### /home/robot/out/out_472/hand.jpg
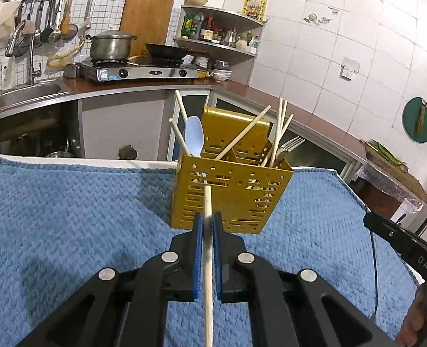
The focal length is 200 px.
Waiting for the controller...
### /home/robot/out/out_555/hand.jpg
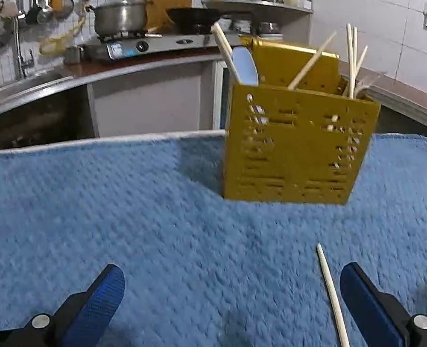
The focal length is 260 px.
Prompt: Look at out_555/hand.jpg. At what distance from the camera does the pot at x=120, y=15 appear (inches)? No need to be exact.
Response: Measured from the camera, the pot at x=120, y=15 is 36 inches away.

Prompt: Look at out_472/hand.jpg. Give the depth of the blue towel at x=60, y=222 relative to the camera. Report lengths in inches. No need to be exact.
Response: The distance between the lens and the blue towel at x=60, y=222 is 9 inches.

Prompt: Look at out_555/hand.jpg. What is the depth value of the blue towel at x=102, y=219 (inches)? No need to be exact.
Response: From the look of it, the blue towel at x=102, y=219 is 10 inches from the camera.

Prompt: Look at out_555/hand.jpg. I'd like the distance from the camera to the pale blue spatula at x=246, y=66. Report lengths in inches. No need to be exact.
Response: Seen from the camera, the pale blue spatula at x=246, y=66 lies at a depth of 10 inches.

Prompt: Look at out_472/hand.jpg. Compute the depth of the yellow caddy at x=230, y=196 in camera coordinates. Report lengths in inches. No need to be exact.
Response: The yellow caddy at x=230, y=196 has a depth from the camera of 11 inches.

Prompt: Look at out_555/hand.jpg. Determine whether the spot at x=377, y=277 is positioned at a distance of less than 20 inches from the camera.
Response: yes

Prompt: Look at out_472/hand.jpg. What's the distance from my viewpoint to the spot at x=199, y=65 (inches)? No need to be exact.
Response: From the lens, the spot at x=199, y=65 is about 56 inches away.

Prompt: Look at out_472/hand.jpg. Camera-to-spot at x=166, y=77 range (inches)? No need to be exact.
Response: The camera is separated from the spot at x=166, y=77 by 44 inches.

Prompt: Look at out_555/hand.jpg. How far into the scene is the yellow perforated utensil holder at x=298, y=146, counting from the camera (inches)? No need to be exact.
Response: From the look of it, the yellow perforated utensil holder at x=298, y=146 is 10 inches from the camera.

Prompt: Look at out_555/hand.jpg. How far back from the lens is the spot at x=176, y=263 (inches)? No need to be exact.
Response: The spot at x=176, y=263 is at a depth of 8 inches.

